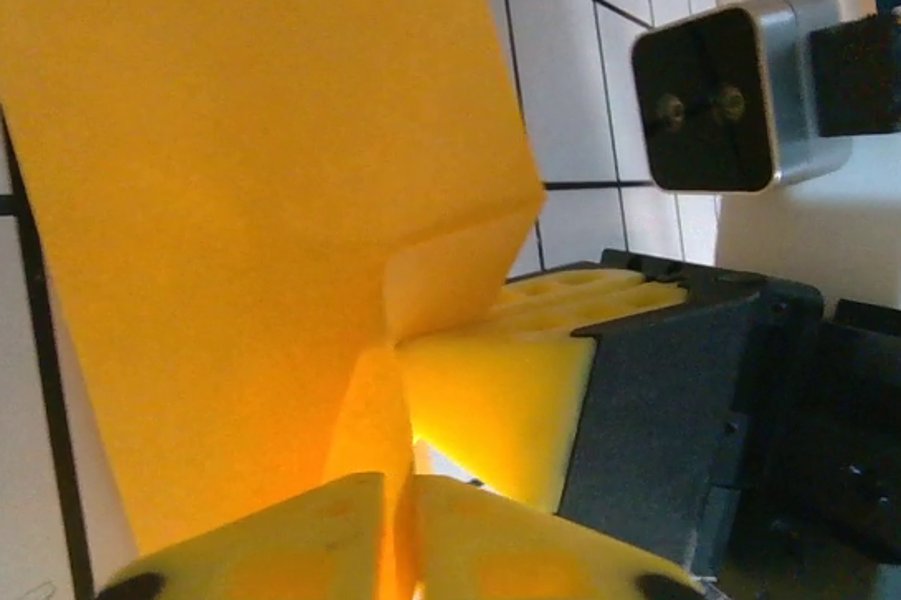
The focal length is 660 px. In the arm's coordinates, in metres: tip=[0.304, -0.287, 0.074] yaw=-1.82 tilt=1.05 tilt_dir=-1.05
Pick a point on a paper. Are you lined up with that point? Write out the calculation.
Paper: pixel (240, 166)
Where the gripper would land if lowered vertically: (155, 471)
Offset right in the image ≈ 0.010 m
Offset up in the image ≈ 0.066 m
Image right, in the arm's axes = (cos(yaw), sin(yaw)) = (cos(-1.82), sin(-1.82)) = (-0.247, -0.969)
Image up, in the arm's axes = (-sin(yaw), cos(yaw)) = (0.969, -0.247)
Move = offset right × image right + offset up × image up = 0.010 × (-0.247, -0.969) + 0.066 × (0.969, -0.247) = (0.061, -0.026) m
Target = tip + move = (0.304, -0.287) + (0.061, -0.026) = (0.365, -0.313) m
Distance to move = √(0.061² + (-0.026)²) = 0.066 m
Lined up (within 0.02 m)? 0.066 ≥ 0.02, so no
